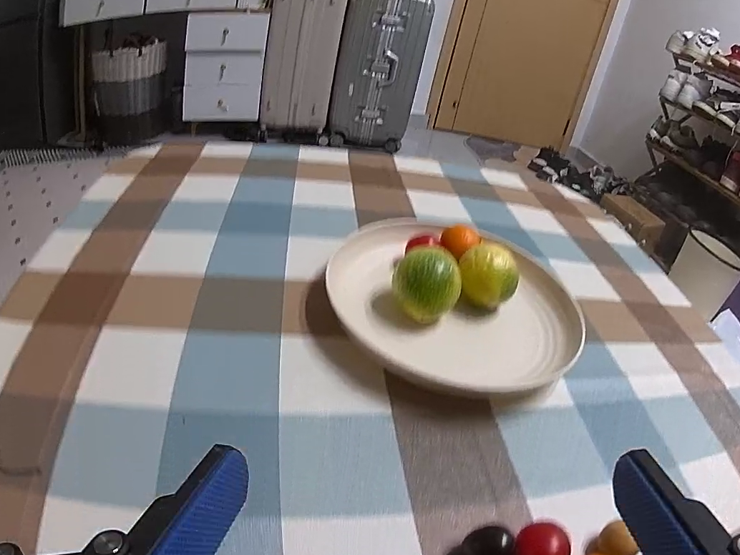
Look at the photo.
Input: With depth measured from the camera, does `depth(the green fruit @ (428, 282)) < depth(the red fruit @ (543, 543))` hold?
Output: no
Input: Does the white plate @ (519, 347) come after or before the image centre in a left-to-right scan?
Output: after
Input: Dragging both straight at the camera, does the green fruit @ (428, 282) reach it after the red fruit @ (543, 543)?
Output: yes
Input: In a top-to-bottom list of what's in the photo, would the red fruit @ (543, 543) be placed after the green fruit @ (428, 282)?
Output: yes
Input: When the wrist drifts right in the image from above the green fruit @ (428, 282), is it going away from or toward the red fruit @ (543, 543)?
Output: toward
